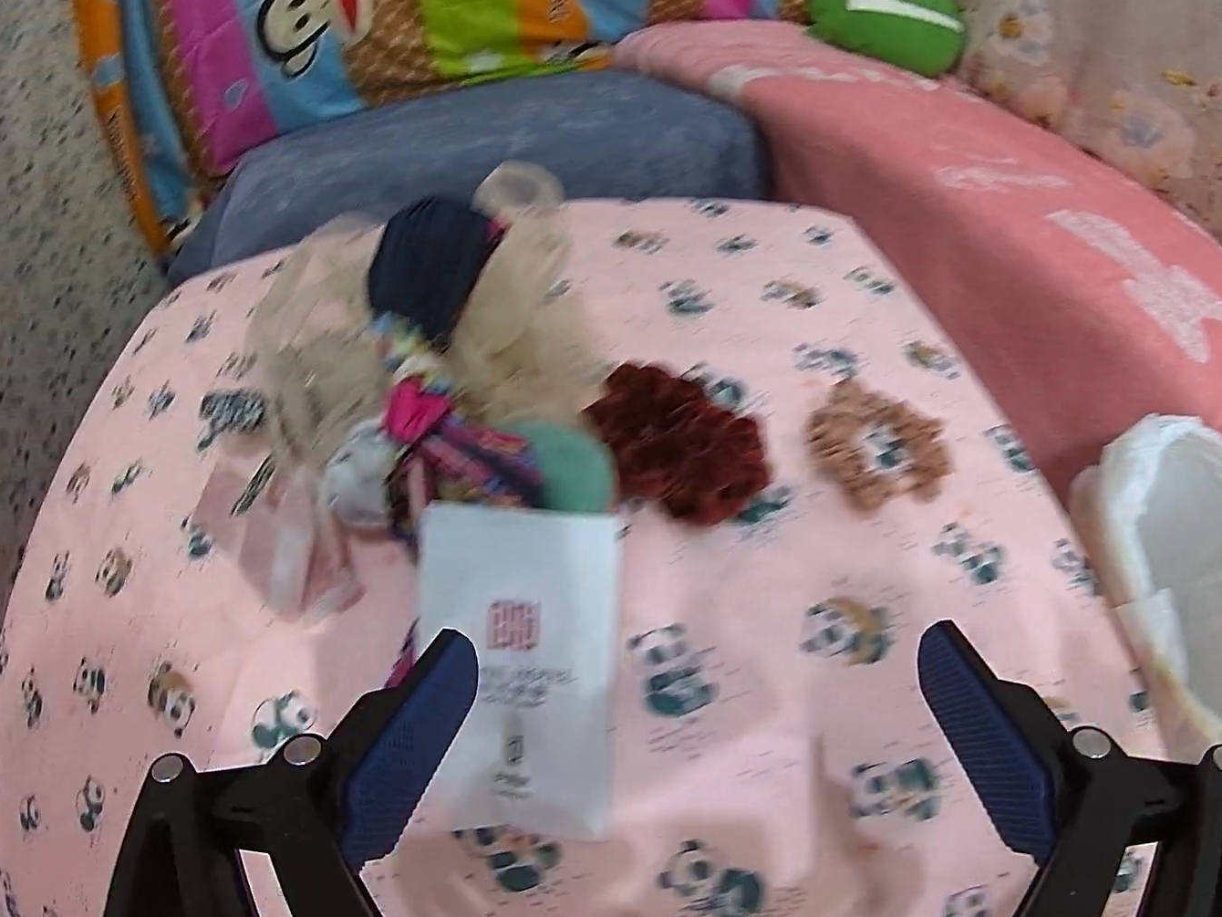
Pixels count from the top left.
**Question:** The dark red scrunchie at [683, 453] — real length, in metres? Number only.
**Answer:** 0.079

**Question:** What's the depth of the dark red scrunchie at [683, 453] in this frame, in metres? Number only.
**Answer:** 0.229

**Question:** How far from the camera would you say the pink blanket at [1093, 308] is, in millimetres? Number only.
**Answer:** 365

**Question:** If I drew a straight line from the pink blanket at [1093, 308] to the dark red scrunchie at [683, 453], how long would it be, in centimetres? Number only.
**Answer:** 38.3

